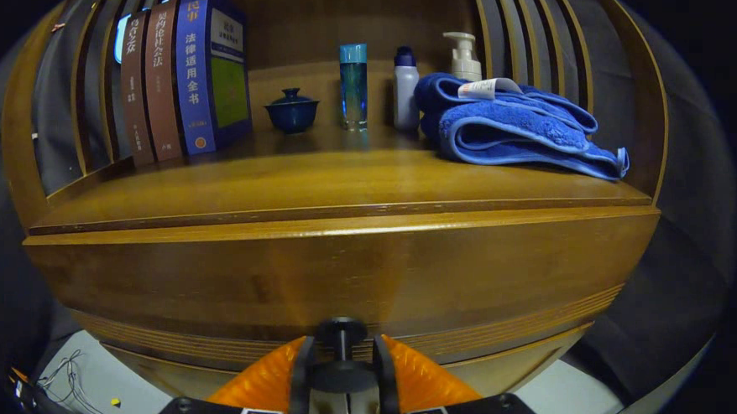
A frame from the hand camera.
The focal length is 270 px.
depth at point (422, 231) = 0.108 m.
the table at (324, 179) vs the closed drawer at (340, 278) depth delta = 0.034 m.
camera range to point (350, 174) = 0.155 m.
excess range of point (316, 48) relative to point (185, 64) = 0.171 m.
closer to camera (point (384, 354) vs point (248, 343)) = Point (384, 354).
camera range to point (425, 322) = 0.134 m.
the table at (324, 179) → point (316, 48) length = 0.374 m.
